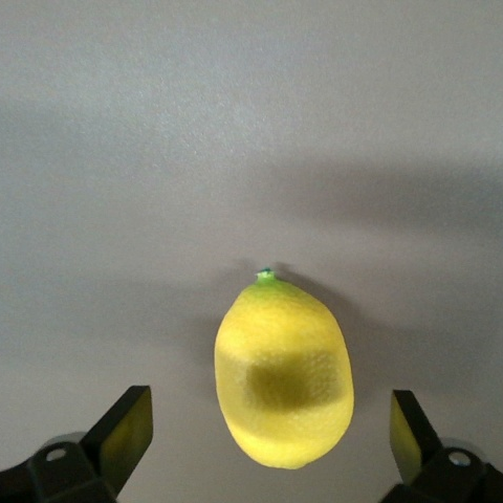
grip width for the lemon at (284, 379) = 60 mm.
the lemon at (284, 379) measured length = 92 mm.
